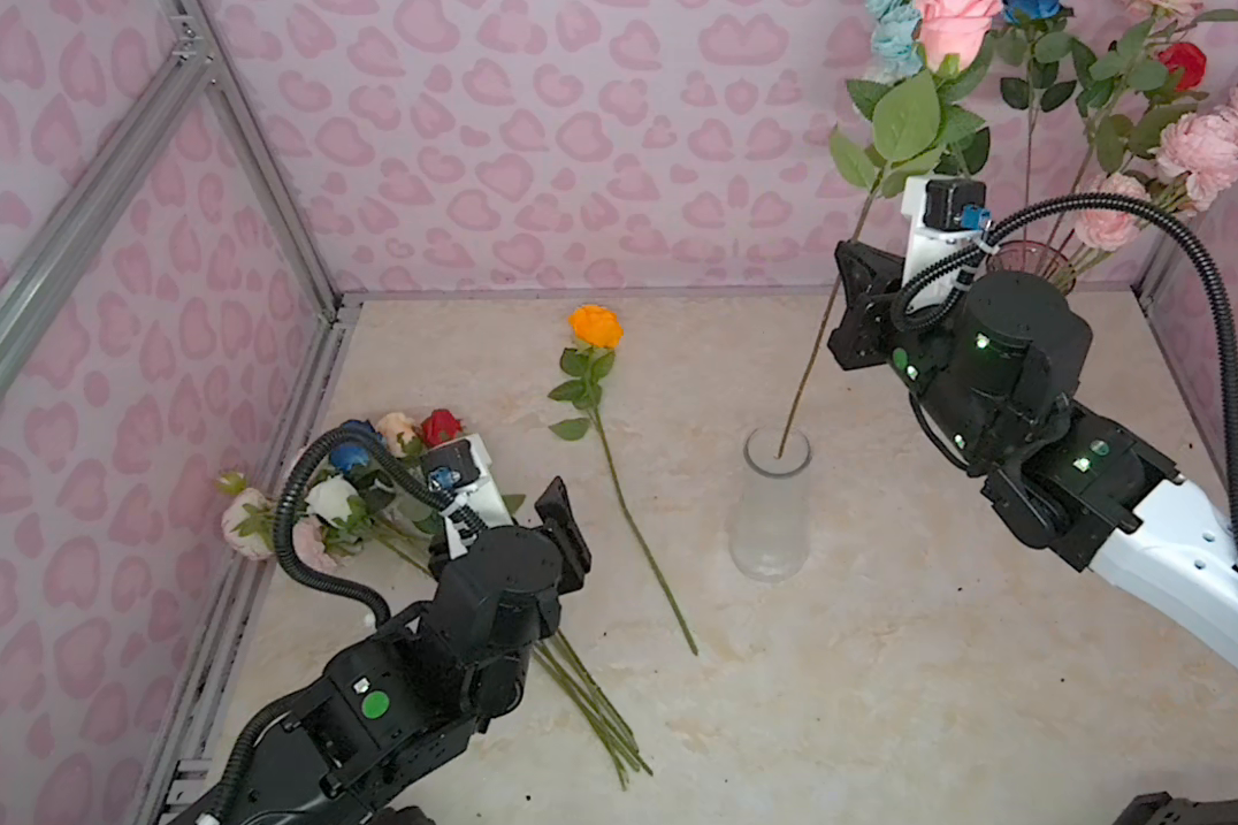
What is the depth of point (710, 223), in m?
1.183
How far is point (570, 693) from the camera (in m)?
0.867
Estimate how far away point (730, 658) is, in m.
0.897
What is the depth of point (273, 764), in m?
0.474
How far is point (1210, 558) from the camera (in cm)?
46.8
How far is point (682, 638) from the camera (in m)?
0.912
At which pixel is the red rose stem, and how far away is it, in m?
(1186, 66), 0.907 m
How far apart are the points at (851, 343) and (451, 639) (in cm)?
32.3
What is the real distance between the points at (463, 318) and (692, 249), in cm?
33.4
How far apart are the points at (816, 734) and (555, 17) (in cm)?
81.0
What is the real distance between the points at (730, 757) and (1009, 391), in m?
0.511
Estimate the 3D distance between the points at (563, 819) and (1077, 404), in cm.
59.7
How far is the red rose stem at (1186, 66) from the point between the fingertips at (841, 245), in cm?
51.3
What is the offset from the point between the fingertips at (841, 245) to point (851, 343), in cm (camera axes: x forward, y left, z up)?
-7.7, 0.6, -7.9
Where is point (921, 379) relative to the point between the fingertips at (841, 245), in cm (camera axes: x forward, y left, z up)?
-10.2, -3.6, -10.4
